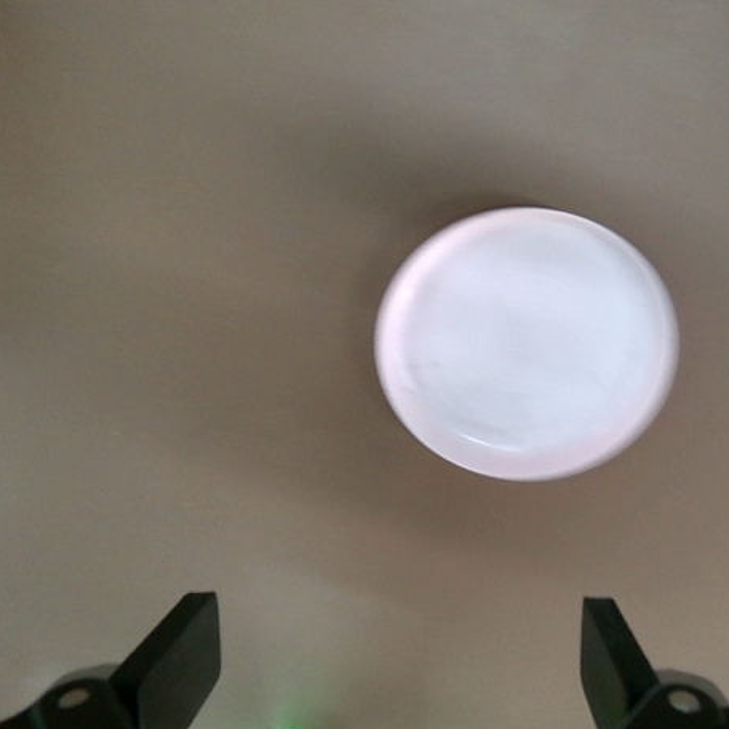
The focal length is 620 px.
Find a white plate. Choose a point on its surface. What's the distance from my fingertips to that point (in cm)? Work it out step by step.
Where the fingertips would meet: at (406, 611), depth ≈ 16.4 cm
White plate: at (526, 331), depth ≈ 40.4 cm
Ahead = object depth - fingertip depth = 40.4 - 16.4 = 24.0 cm
Right of the fingertips ≈ 6.3 cm
Down from the fingertips ≈ -9.5 cm
Distance = sqrt(ahead^2 + right^2 + down^2) = sqrt(24.0^2 + 6.3^2 + (-9.5)^2) = 26.6 cm
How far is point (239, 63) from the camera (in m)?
0.351
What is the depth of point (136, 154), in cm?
37.7
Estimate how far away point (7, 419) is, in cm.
46.9
